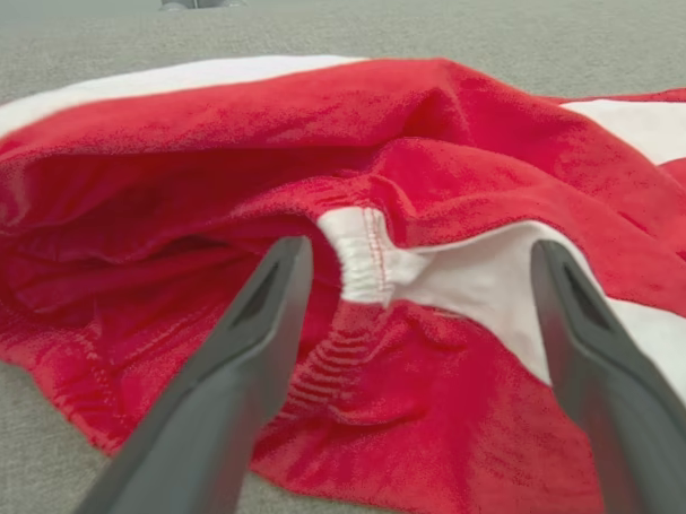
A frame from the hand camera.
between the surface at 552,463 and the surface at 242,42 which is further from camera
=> surface at 242,42
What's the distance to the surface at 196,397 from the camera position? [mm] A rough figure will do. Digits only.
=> 75
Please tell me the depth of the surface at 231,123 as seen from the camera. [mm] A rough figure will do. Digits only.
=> 121
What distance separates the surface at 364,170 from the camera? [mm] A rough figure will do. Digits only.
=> 141
